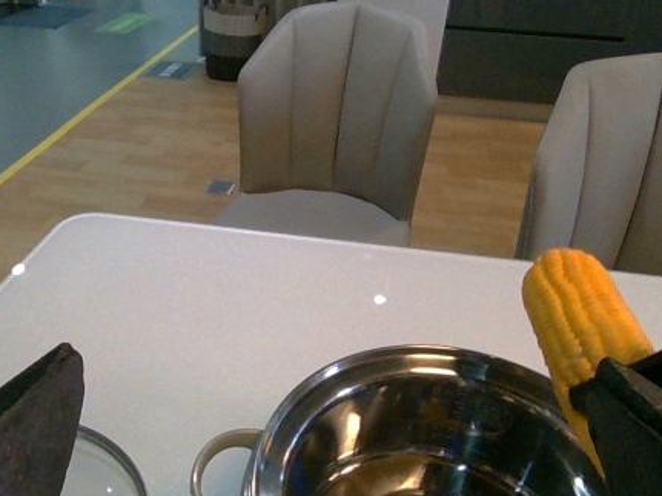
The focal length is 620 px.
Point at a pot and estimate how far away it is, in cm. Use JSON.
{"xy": [420, 472], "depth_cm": 43.2}
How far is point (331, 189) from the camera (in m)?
1.571
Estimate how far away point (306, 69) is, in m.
1.419
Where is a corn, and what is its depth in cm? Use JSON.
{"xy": [582, 321], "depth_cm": 29.0}
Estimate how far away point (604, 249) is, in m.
1.139
